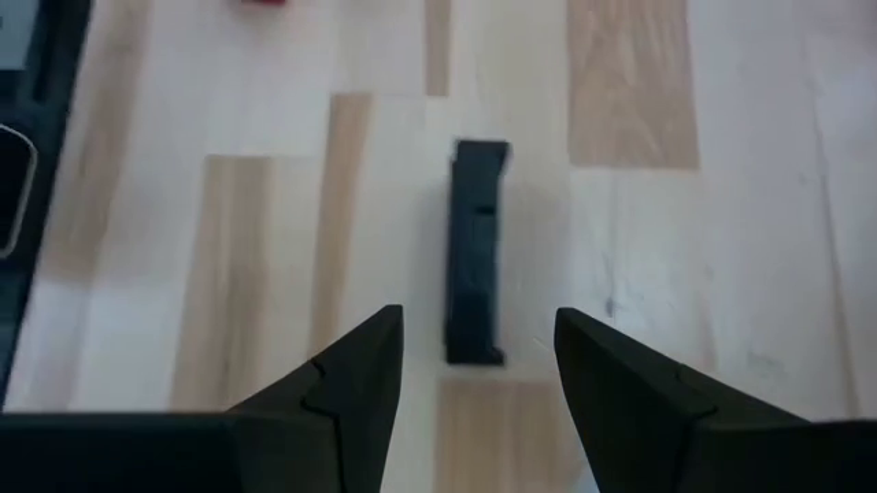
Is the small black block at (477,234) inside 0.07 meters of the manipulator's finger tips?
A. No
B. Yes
B
